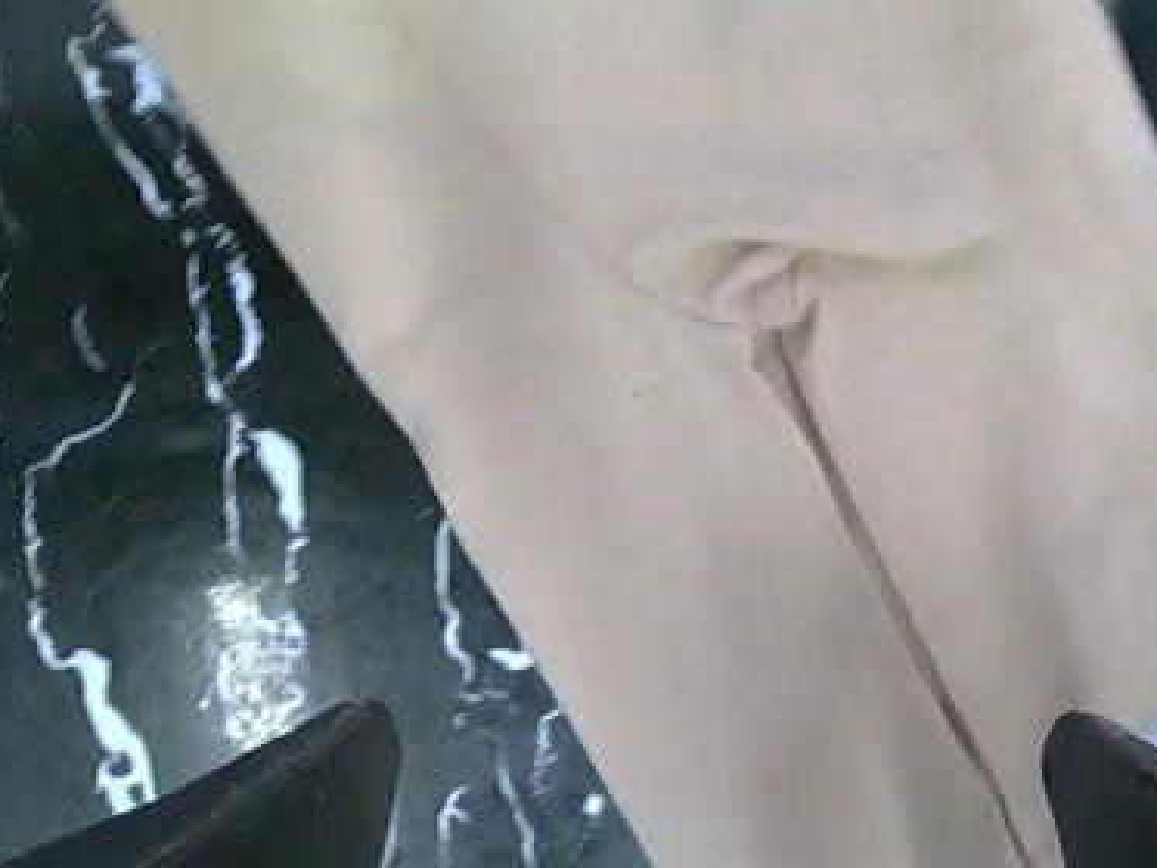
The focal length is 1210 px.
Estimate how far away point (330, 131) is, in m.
0.30
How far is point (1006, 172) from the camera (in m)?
0.33
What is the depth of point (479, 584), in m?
0.32
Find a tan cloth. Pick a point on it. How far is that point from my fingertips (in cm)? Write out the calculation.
Where the fingertips would meet: pixel (721, 738), depth ~ 14.9 cm
Tan cloth: pixel (708, 168), depth ~ 31.6 cm
Ahead = object depth - fingertip depth = 31.6 - 14.9 = 16.7 cm
Right of the fingertips ~ -0.5 cm
Down from the fingertips ~ -12.7 cm
Distance = sqrt(ahead**2 + right**2 + down**2) = sqrt(16.7**2 + (-0.5)**2 + (-12.7)**2) = 21.0 cm
